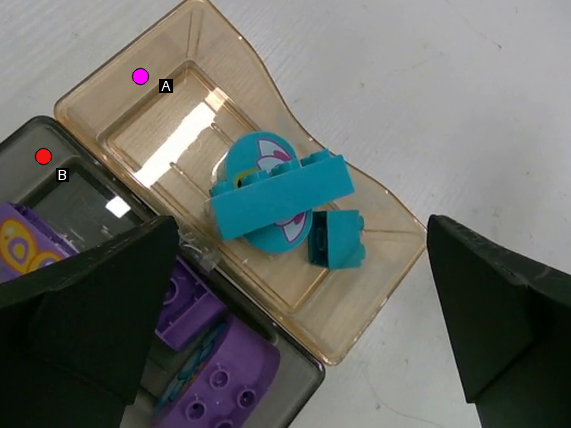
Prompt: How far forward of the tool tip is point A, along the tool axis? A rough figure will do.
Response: 0.08 m.

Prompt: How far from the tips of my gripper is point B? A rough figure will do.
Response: 0.12 m.

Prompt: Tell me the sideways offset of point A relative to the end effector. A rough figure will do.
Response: 0.08 m to the left.

